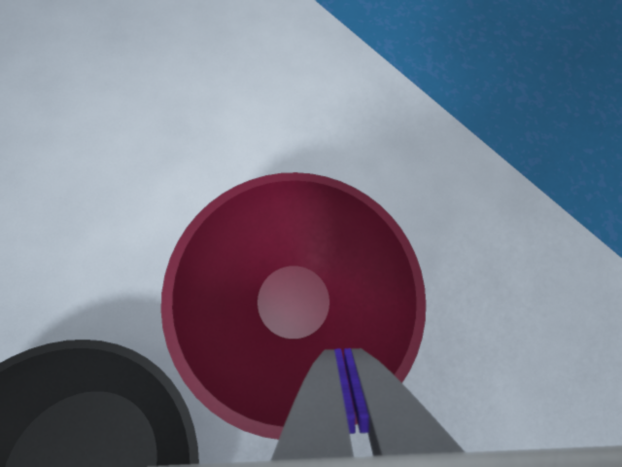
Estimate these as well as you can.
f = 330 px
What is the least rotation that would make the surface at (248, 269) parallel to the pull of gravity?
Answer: 45°
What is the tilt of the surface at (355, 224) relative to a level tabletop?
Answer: 53°
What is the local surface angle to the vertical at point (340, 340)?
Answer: 44°
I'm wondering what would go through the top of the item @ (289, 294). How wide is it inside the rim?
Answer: 10.8 centimeters
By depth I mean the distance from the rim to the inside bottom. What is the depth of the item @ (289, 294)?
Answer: 4.0 centimeters
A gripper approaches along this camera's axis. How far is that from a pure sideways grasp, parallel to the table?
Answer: 70°
